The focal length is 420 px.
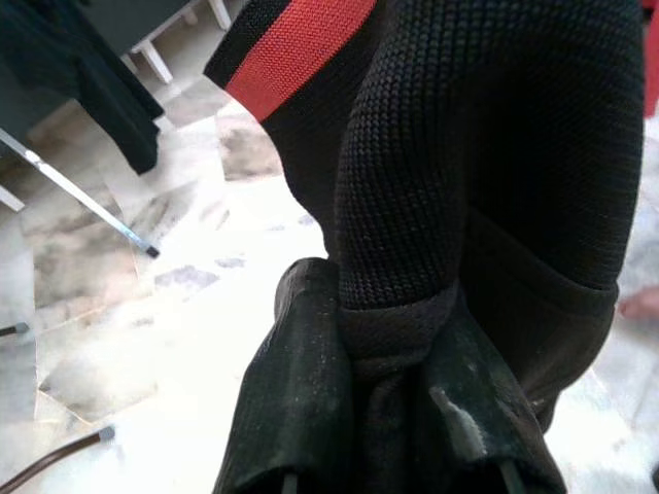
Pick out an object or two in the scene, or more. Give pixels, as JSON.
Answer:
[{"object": "red collar band", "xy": [299, 53]}]

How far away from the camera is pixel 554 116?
0.062 metres

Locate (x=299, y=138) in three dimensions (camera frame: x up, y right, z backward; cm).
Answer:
(2.5, -0.8, -9.8)

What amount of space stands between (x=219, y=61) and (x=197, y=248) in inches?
43.86

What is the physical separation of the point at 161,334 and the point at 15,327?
43.6 cm

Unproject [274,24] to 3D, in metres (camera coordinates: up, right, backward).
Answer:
(0.045, -0.012, -0.083)

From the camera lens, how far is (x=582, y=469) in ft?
2.253

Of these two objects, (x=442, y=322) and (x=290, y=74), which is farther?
(x=290, y=74)

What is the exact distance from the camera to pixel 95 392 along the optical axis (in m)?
0.979

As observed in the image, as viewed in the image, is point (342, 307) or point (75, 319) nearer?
point (342, 307)

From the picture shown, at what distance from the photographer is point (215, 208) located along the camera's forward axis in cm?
121.9

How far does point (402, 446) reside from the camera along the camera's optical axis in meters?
0.061

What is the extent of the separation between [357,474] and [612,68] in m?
0.068

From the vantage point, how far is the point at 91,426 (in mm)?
933

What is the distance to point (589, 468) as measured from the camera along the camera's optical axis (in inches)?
26.98

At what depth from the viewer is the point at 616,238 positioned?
0.074 meters

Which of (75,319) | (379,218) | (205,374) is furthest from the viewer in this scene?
(75,319)

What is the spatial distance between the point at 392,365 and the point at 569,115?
0.148 ft
